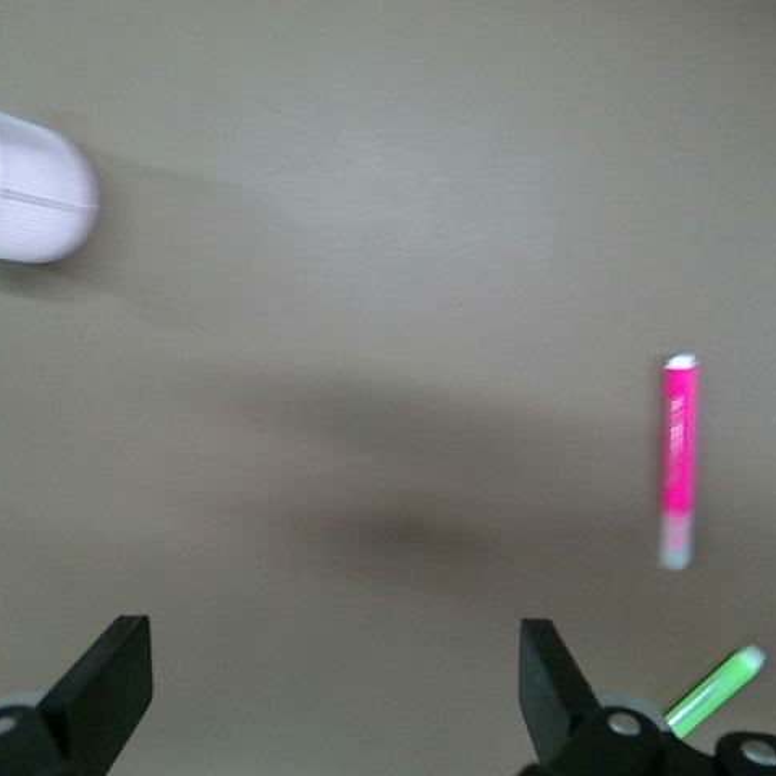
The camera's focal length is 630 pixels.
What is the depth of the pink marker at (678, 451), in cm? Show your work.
Real size ≈ 13.8 cm
Opposite edges: (675, 569), (681, 354)
Apparent size = √((681 - 675)² + (569 - 354)²) = 215 px
Distance from the camera = focal length · real size / apparent size = 630 · 13.8 / 215 = 40.4 cm
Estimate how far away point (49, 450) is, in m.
0.403
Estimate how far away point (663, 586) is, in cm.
40.2
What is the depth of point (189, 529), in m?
0.408
